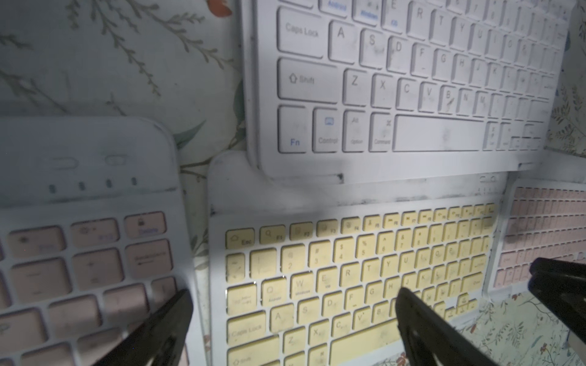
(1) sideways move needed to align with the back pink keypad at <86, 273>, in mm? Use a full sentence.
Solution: Measured left/right from the fingertips, the back pink keypad at <86, 273> sits 85mm left.
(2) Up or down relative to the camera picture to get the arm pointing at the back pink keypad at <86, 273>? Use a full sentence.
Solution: To face the back pink keypad at <86, 273> head-on, the arm should shift in its camera frame up.
